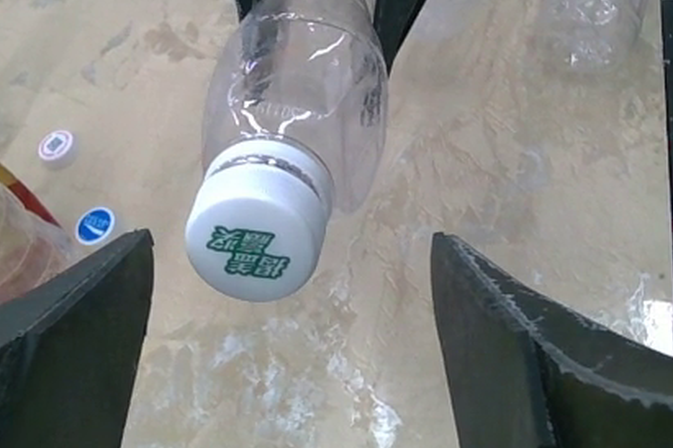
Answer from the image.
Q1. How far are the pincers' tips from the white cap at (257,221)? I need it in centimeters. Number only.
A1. 2

